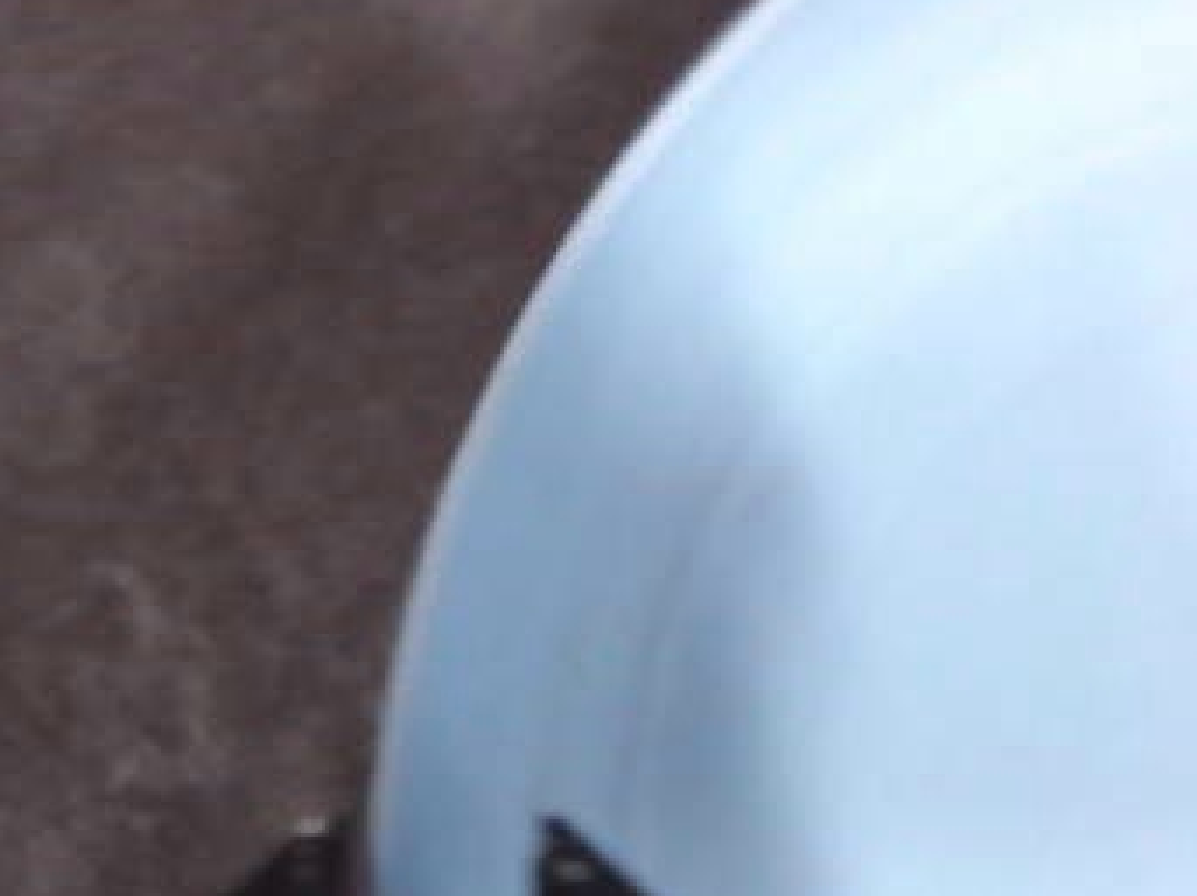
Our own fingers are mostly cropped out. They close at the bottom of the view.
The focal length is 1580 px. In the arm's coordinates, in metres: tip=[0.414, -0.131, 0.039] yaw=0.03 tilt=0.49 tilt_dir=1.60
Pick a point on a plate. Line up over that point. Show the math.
Plate: at (978, 582)
Going straight down, the gripper lands at: (439, 865)
Error right in the picture ≈ 0.054 m
Error up in the picture ≈ 0.027 m
Picture right, in the arm's axes = (cos(yaw), sin(yaw)) = (cos(0.03), sin(0.03)) = (1.000, 0.030)
Picture up, in the arm's axes = (-sin(yaw), cos(yaw)) = (-0.030, 1.000)
Move = error right × picture right + error up × picture up = 0.054 × (1.000, 0.030) + 0.027 × (-0.030, 1.000) = (0.053, 0.029) m
New position = tip + move = (0.414, -0.131) + (0.053, 0.029) = (0.467, -0.102) m
Distance to move = √(0.053² + 0.029²) = 0.060 m
Lined up before the move (within 0.02 m)? 0.060 ≥ 0.02, so no
